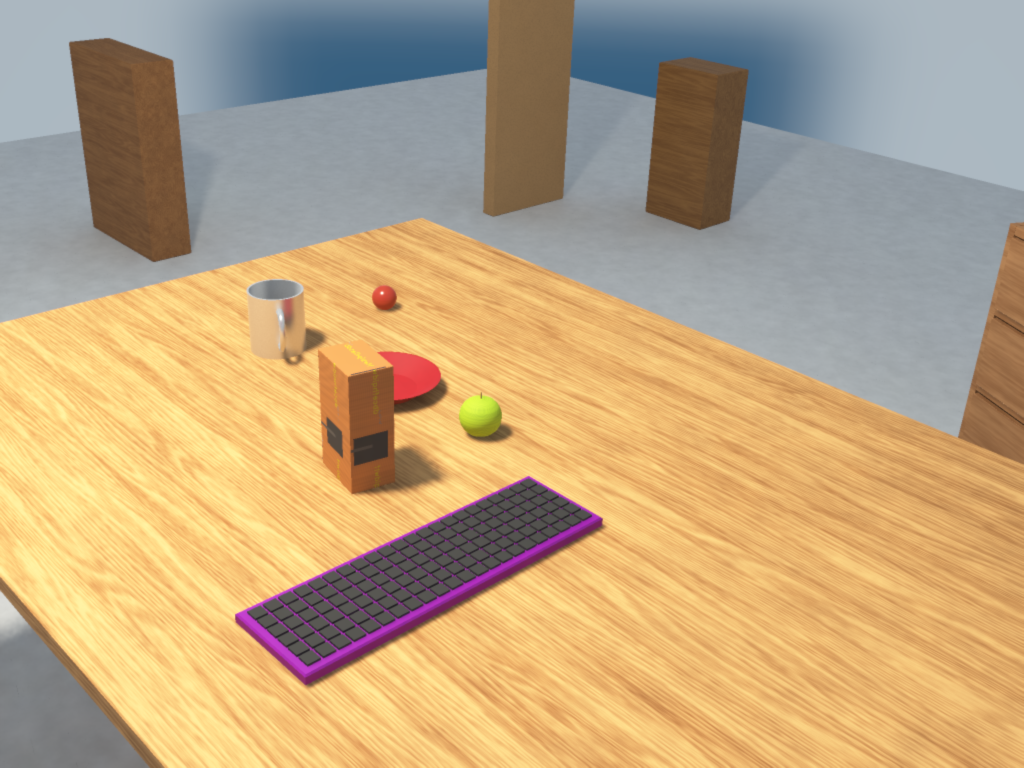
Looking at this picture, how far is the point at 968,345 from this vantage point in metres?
3.837

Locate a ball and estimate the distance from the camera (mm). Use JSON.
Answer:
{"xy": [384, 297], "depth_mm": 1945}

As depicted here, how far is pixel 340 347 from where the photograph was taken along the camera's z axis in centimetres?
144.0

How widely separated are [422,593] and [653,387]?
0.633 m

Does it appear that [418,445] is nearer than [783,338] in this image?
Yes

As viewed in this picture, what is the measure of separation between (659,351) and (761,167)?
4.086 m

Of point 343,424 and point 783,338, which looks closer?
point 343,424

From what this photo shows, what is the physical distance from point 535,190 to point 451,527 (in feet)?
12.323

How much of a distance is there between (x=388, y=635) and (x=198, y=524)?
0.323 meters

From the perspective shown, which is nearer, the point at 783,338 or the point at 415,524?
the point at 415,524

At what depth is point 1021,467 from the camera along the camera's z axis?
1.568m

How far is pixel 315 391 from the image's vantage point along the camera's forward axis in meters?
1.692

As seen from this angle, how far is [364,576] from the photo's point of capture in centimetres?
127.0

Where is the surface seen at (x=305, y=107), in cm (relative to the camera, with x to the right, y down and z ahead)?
(-116.6, -156.1, 644.6)

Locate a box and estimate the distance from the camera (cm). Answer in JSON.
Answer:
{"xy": [357, 415], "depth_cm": 140.0}

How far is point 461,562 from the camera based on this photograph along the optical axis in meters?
1.296

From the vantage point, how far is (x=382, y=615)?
1206 mm

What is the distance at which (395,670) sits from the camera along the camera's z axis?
3.791 feet

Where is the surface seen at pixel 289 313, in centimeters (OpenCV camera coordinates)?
(-34.3, -10.9, 175.8)
